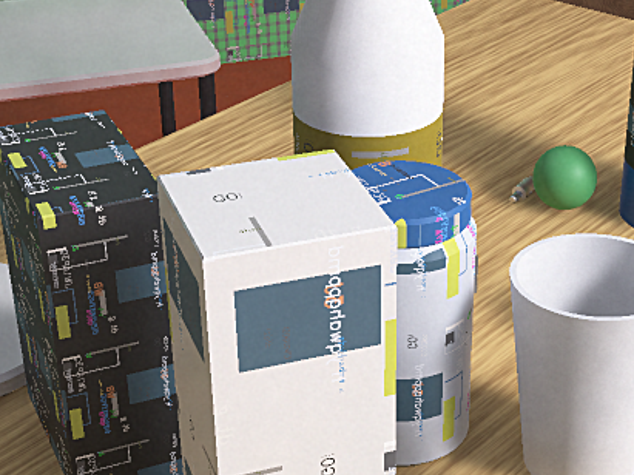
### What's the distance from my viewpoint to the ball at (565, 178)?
92.0 cm

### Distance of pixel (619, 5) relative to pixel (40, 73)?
133.0 cm

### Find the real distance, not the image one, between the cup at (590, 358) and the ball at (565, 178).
30.4 cm

